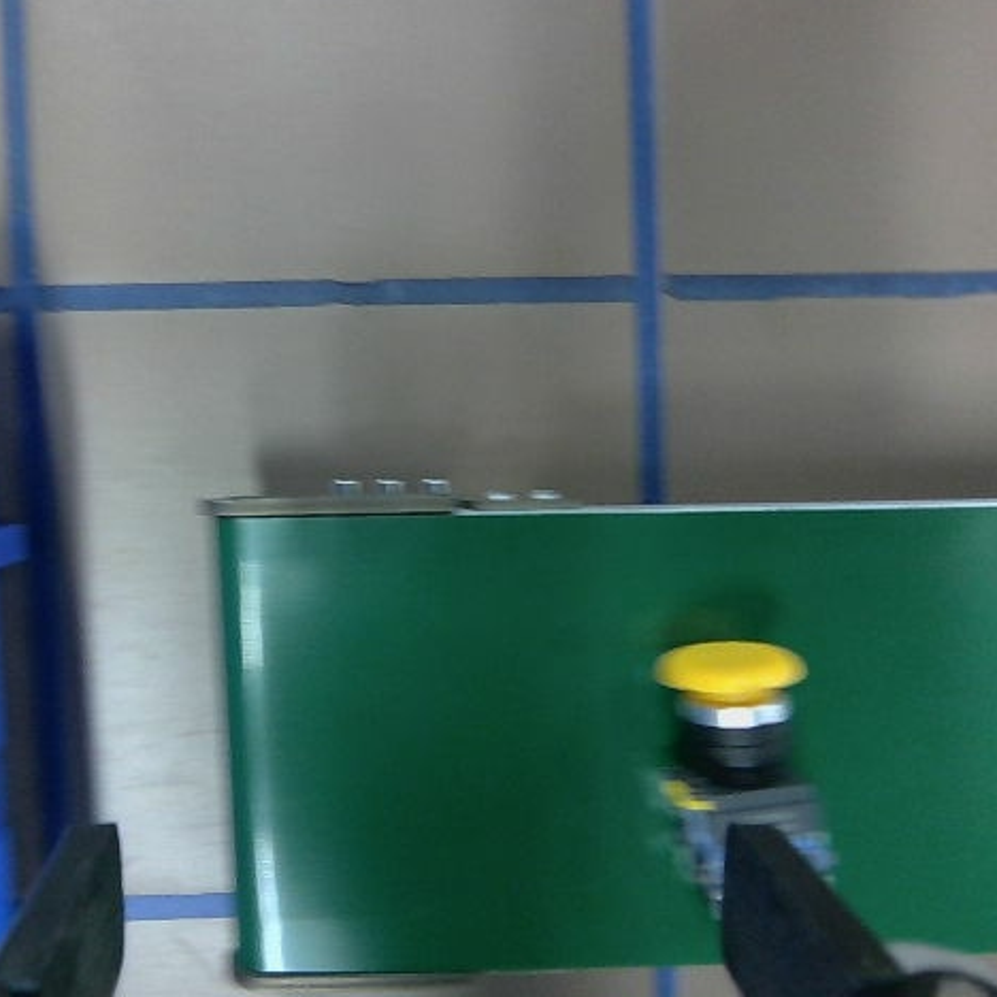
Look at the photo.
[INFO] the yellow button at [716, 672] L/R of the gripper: right
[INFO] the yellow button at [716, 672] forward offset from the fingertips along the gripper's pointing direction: 15cm
